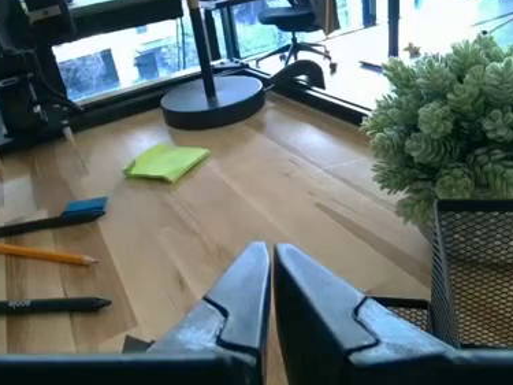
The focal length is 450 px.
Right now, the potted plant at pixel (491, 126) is 19.5 cm from the gripper tips.
